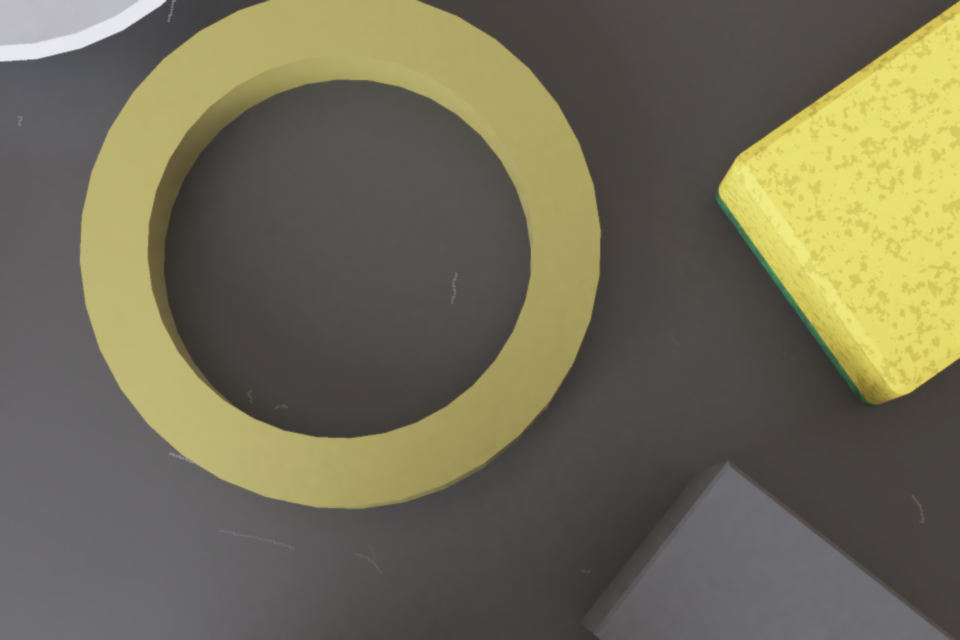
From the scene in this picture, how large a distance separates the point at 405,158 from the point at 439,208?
0.041 ft

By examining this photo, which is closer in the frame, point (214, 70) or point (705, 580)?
point (705, 580)

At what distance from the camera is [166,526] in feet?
1.605

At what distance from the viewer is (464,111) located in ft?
1.594

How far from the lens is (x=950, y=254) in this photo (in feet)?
1.487

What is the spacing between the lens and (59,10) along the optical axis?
48.6cm

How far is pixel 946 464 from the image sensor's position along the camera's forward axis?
0.490 metres

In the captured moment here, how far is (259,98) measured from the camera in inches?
19.45

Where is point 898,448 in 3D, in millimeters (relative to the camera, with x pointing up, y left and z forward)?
(-26, -86, 490)

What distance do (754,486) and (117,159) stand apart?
5.63 inches

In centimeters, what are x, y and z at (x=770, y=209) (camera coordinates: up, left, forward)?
(2.1, -5.5, 45.5)

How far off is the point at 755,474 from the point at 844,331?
0.045 m

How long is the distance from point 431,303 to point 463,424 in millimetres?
36

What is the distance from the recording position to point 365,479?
466mm

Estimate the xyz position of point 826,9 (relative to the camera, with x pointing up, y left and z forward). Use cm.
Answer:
(6.5, -7.2, 49.9)

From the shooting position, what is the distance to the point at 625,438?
49.1cm

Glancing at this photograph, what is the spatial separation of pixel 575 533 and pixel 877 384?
2.77 inches

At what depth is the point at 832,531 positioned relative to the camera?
1.603ft

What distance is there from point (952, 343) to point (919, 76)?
51 mm

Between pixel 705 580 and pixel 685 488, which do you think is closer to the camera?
pixel 705 580
